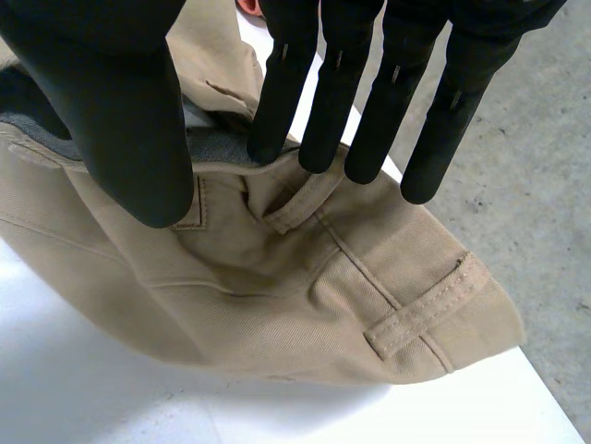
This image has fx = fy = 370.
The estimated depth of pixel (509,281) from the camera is 22.4in.
